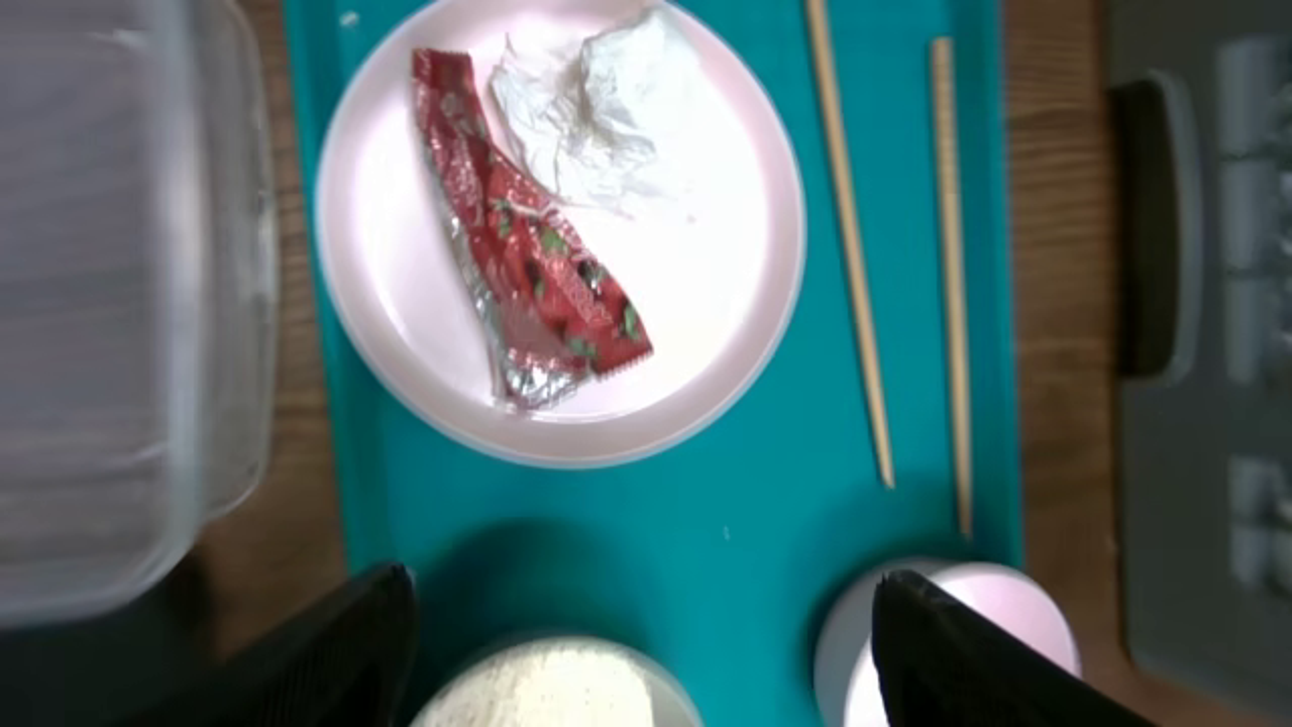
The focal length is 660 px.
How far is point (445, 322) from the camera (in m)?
0.255
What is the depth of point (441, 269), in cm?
25.4
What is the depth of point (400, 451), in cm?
25.7
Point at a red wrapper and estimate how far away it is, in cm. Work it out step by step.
Location: (572, 332)
Edges: (424, 48), (582, 376)
Size in the image = √((582 - 424)² + (376 - 48)²) = 364 px
True size ≈ 13.0 cm
Depth = focal length · true size / size in the image = 660 · 13.0 / 364 = 23.6 cm
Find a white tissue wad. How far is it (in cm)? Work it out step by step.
Location: (594, 97)
Edges: (513, 142), (695, 104)
Size in the image = √((695 - 513)² + (142 - 104)²) = 186 px
True size ≈ 7.2 cm
Depth = focal length · true size / size in the image = 660 · 7.2 / 186 = 25.5 cm
